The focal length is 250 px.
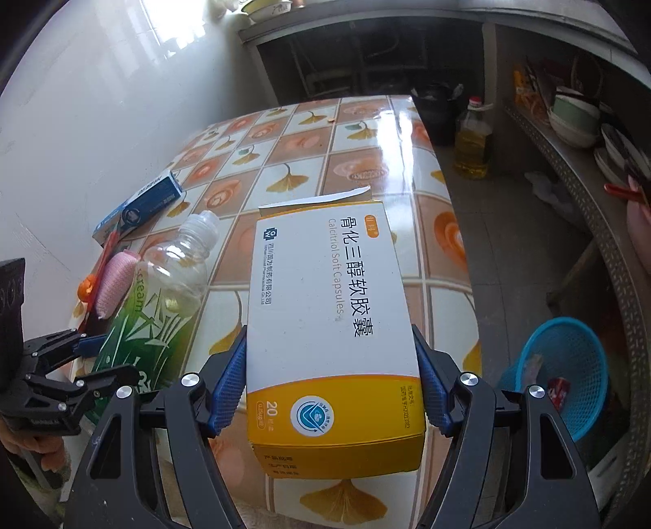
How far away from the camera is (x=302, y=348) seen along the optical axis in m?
0.094

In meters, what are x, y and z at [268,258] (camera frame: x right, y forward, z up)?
(-0.031, 0.117, 0.005)

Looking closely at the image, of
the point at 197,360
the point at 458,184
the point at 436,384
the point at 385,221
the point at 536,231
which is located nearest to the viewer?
the point at 436,384

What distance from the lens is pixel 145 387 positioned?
13.4 cm

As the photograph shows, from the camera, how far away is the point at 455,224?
209 millimetres

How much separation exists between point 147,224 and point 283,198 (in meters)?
0.277

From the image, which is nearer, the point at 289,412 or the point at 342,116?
the point at 289,412

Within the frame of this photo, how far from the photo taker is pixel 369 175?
25.5 centimetres

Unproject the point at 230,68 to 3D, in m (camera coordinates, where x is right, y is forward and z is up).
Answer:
(-0.407, 0.691, 0.798)

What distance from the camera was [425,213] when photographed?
21.0 centimetres

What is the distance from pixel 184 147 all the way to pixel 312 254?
661 millimetres

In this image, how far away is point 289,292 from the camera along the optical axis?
4.19 inches

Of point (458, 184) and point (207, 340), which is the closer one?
point (207, 340)

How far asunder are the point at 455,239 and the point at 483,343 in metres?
0.487

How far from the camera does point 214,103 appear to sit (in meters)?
0.666

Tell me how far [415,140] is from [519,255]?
60.6 cm

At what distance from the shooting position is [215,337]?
18.5cm

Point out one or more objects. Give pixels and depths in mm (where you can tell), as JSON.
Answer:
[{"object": "blue mesh waste basket", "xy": [566, 366]}, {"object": "oil bottle", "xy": [472, 138], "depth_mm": 744}]
